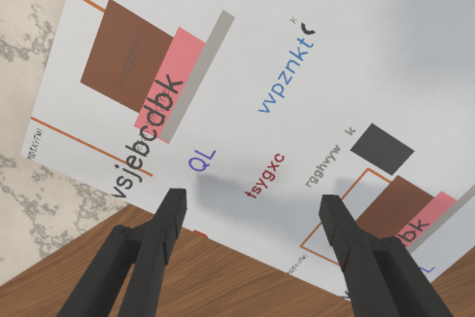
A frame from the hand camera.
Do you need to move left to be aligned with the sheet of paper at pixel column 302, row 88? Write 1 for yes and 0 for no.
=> 0
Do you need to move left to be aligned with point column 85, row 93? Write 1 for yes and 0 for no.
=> 1
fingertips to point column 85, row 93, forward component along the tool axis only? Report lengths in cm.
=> 2.3 cm
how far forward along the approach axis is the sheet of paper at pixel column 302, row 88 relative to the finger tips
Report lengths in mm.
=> 28 mm
